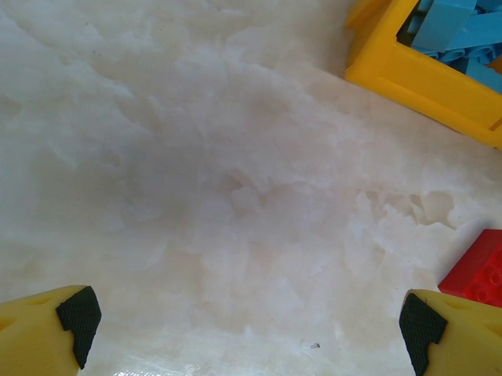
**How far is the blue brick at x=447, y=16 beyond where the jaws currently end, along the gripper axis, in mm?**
124

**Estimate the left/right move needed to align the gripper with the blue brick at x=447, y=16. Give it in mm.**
right: 109

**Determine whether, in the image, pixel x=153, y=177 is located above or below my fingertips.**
above

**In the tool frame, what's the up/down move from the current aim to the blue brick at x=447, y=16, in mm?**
up: 85

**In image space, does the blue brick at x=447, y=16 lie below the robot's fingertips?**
no

